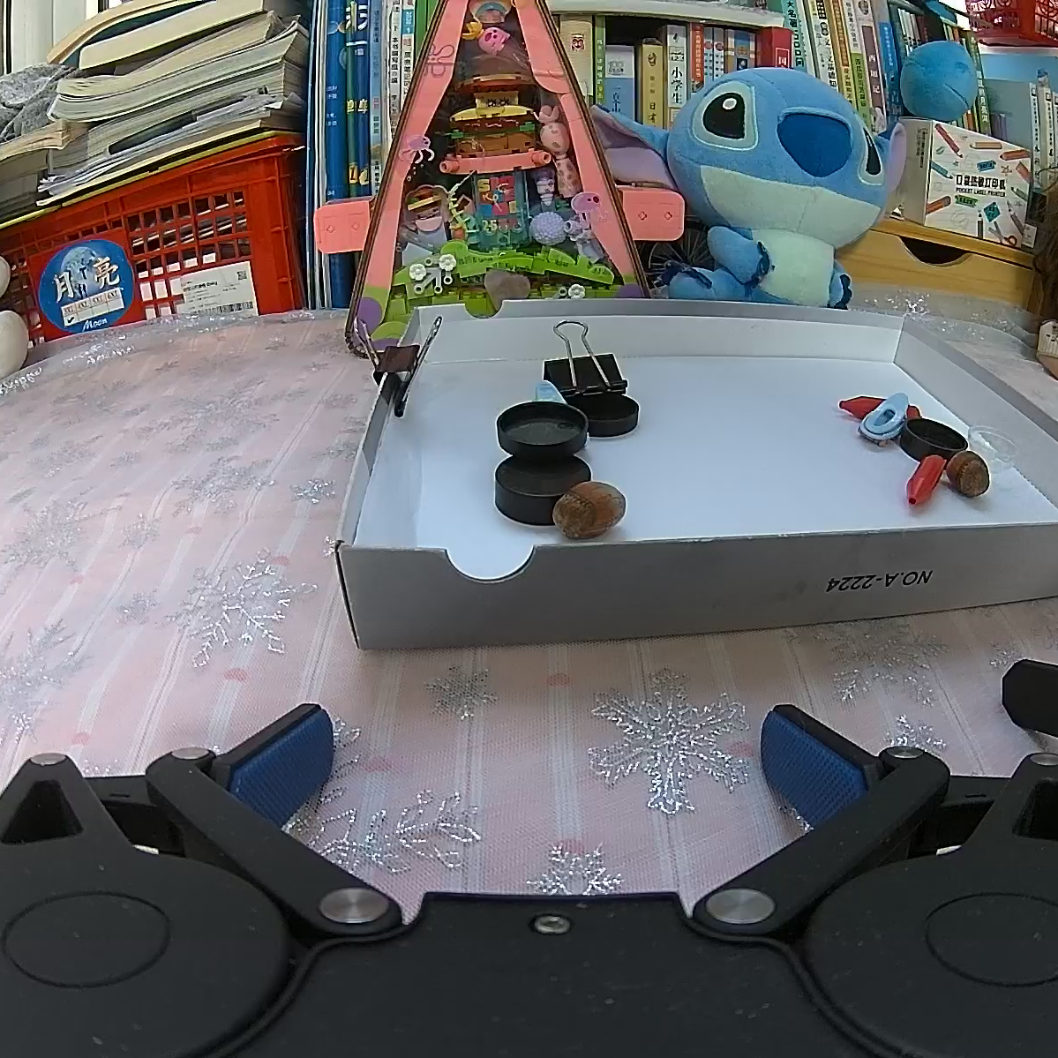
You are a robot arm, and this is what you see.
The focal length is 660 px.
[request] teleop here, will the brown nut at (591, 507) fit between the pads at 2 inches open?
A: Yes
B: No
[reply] A
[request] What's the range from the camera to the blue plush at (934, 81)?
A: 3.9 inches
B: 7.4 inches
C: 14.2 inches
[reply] C
